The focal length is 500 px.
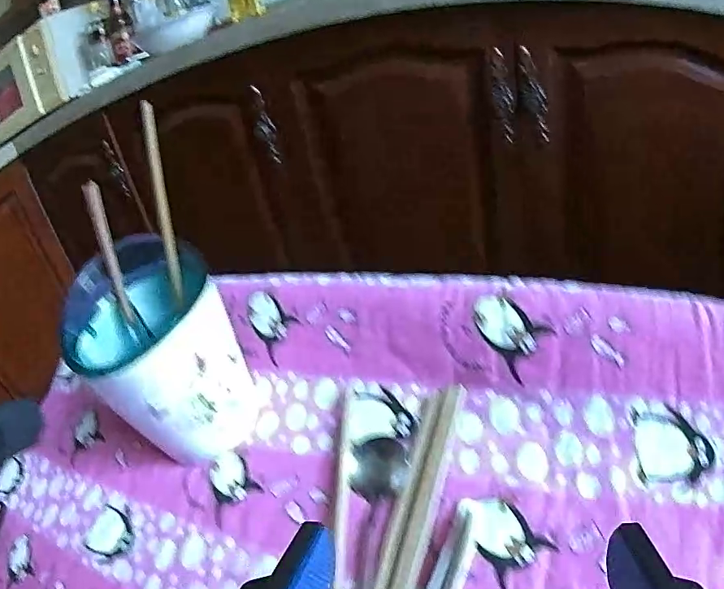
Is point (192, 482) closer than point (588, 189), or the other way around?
point (192, 482)

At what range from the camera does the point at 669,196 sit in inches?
25.40

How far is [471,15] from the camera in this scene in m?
0.611

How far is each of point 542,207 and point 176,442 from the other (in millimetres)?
629

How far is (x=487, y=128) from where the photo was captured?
70.4 centimetres

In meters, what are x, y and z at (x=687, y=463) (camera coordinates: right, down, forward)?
(0.185, 0.091, 0.231)

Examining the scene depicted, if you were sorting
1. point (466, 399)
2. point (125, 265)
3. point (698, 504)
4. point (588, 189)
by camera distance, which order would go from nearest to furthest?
point (698, 504), point (466, 399), point (125, 265), point (588, 189)

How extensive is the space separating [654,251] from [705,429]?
0.559 metres

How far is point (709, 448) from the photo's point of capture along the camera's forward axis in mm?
229

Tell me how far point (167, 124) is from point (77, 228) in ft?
1.504

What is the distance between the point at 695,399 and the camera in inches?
9.75

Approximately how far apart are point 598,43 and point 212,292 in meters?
0.581

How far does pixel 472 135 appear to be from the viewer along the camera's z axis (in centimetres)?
72.0

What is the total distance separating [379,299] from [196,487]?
0.189 metres

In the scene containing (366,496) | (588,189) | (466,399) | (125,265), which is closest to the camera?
(366,496)

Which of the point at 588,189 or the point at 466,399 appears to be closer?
the point at 466,399

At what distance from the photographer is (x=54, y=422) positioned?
1.423 ft

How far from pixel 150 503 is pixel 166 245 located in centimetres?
18.5

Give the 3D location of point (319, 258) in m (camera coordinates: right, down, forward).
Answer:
(-0.082, -0.070, 0.962)

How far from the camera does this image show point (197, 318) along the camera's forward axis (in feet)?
0.989

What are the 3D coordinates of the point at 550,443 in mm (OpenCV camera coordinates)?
(112, 88, 274)

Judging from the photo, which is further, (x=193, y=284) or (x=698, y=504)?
(x=193, y=284)

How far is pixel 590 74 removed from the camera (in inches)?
23.50
